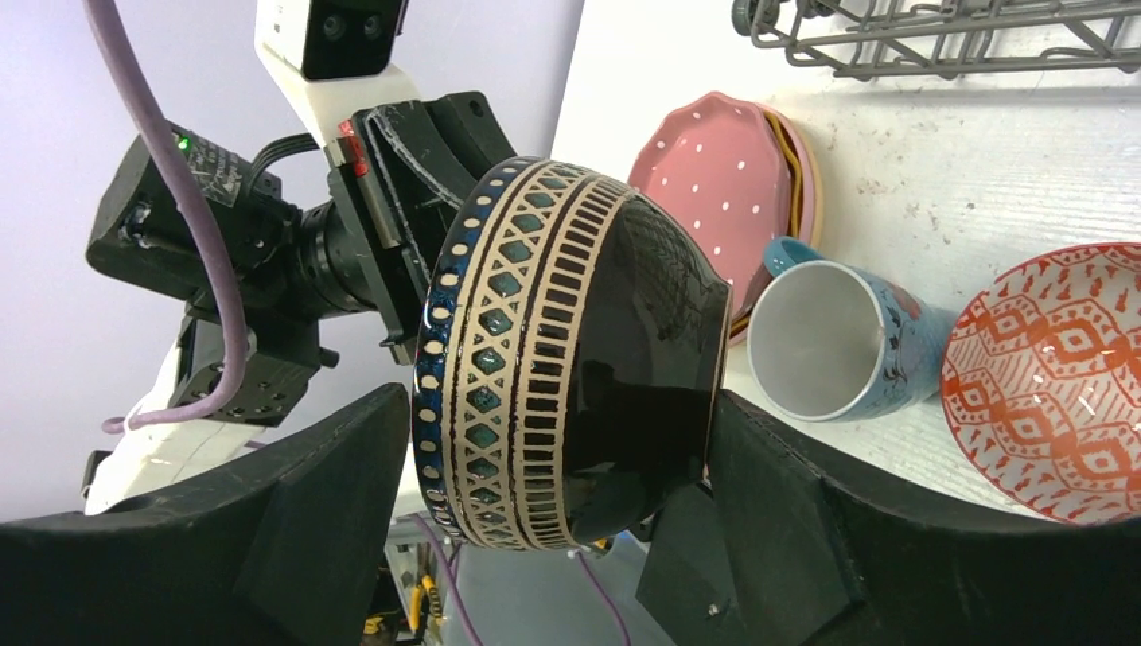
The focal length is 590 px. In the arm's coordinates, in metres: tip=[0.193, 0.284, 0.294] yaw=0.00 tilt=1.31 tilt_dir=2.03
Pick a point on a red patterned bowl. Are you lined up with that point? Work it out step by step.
Red patterned bowl: pixel (1043, 349)
Where the gripper would land if it went straight down: (1026, 407)
Error right in the image: about 0.009 m
Error up in the image: about 0.028 m
Image right, in the arm's axes = (cos(yaw), sin(yaw)) = (cos(0.00), sin(0.00)) = (1.000, 0.000)
Image up, in the arm's axes = (-sin(yaw), cos(yaw)) = (0.000, 1.000)
Move = error right * image right + error up * image up = 0.009 * (1.000, 0.000) + 0.028 * (0.000, 1.000) = (0.009, 0.028) m
Goal = tip + move = (0.193, 0.284) + (0.009, 0.028) = (0.202, 0.312) m
Distance to move = sqrt(0.009^2 + 0.028^2) = 0.029 m
Lined up (within 0.02 m)? 0.029 >= 0.02, so no
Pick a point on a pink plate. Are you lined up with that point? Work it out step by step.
Pink plate: pixel (711, 171)
Where the gripper would land if it went straight down: (1026, 407)
Error right in the image: about -0.174 m
Error up in the image: about 0.183 m
Image right, in the arm's axes = (cos(yaw), sin(yaw)) = (cos(0.00), sin(0.00)) = (1.000, 0.000)
Image up, in the arm's axes = (-sin(yaw), cos(yaw)) = (0.000, 1.000)
Move = error right * image right + error up * image up = -0.174 * (1.000, 0.000) + 0.183 * (0.000, 1.000) = (-0.174, 0.183) m
Goal = tip + move = (0.193, 0.284) + (-0.174, 0.183) = (0.019, 0.467) m
Distance to move = sqrt((-0.174)^2 + 0.183^2) = 0.253 m
Lined up (within 0.02 m)? 0.253 >= 0.02, so no
